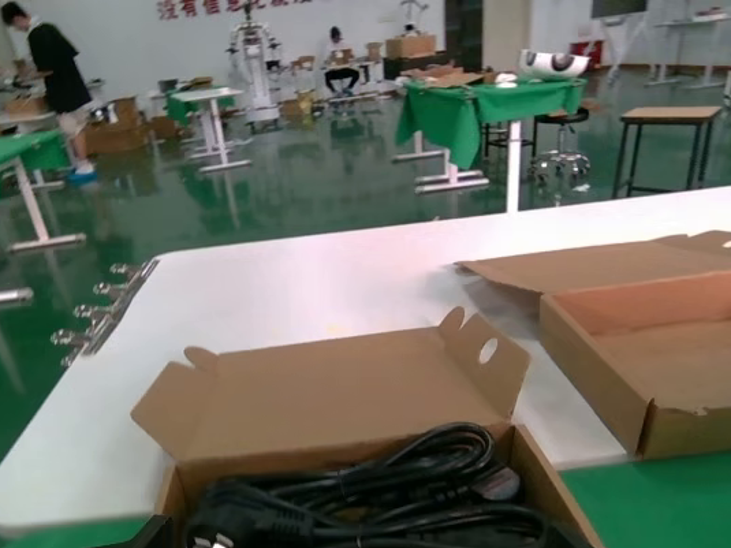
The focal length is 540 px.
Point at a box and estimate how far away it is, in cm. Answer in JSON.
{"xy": [411, 47], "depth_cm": 469.4}
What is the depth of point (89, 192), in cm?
496.7
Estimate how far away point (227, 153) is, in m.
5.389
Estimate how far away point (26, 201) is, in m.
3.364
